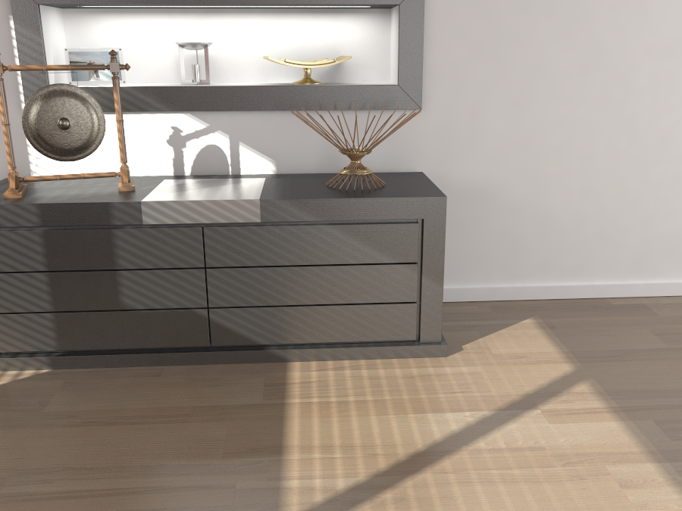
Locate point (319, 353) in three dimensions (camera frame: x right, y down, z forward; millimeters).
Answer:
(-79, 361, 2466)

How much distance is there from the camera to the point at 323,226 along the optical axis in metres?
2.35

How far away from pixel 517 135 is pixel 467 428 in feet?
4.51

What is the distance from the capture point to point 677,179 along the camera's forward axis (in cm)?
295

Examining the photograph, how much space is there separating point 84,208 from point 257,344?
0.77 meters

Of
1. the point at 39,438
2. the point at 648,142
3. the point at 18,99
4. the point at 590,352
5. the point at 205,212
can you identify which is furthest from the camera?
the point at 648,142

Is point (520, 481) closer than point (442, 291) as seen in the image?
Yes

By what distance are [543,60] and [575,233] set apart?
77cm

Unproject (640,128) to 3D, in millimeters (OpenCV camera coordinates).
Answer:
(1291, -548, 2875)

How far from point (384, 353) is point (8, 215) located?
1389mm

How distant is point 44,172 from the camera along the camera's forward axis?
2.80 meters

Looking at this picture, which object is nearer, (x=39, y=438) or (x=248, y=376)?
(x=39, y=438)

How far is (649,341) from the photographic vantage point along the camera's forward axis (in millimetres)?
2620

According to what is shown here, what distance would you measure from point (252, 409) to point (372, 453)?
444mm

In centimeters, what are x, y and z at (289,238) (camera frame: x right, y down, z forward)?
(-18, -6, 235)

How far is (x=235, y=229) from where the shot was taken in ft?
7.65

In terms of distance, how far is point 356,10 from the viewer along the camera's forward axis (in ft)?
9.55

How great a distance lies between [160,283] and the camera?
7.79ft

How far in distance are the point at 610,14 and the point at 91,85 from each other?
215 centimetres

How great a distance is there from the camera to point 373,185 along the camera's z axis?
2.53 meters

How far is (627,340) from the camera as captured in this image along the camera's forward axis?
263 cm

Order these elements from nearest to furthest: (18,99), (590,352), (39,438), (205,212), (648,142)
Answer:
(39,438), (205,212), (590,352), (18,99), (648,142)

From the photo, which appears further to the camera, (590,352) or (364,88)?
(364,88)
